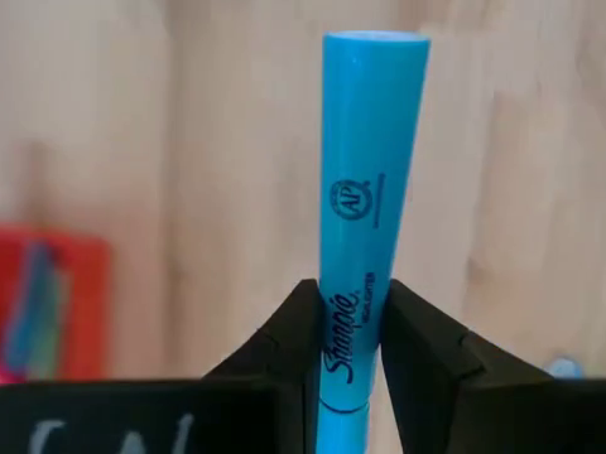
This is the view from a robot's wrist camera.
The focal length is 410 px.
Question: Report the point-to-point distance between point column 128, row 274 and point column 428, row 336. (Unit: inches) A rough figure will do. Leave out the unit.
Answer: 9

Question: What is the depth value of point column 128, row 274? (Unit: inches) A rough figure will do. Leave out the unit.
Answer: 10

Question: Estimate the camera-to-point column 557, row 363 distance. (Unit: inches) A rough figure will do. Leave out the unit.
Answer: 10

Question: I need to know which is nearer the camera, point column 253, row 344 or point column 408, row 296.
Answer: point column 253, row 344

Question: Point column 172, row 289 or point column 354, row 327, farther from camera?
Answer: point column 172, row 289

